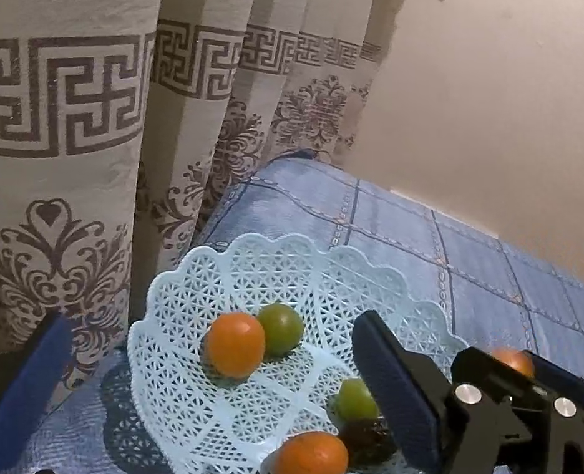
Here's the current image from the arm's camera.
**How far are the point at (72, 454) and the point at (166, 183) from each other?
A. 27.9 cm
B. 19.6 cm
C. 39.5 cm**
B

**How far are the point at (301, 309) and the point at (324, 7) from each other?
A. 25.7 cm
B. 48.5 cm**
B

**How far are the point at (520, 230) and the point at (434, 19) from each other?
A. 32.7 cm
B. 48.3 cm
C. 71.4 cm**
C

**What's the camera depth reading for the point at (124, 32)?
A. 12.5 cm
B. 17.5 cm
C. 6.3 cm
D. 8.8 cm**
A

**What is the distance between the camera and the point at (166, 183)?
A. 118.2 cm
B. 56.4 cm
C. 26.9 cm
D. 247.6 cm**
C

**Where along the depth axis is the point at (324, 7), counting from the camera?
A. 53.5 cm
B. 107.1 cm**
A

**Where along the depth axis is the point at (72, 454), counting from the camera?
A. 15.5 cm
B. 9.3 cm
C. 5.6 cm
D. 25.9 cm**
A

**How far is the point at (520, 230) from where the picture was taken?
A. 113.5 cm
B. 59.2 cm
C. 30.9 cm**
A

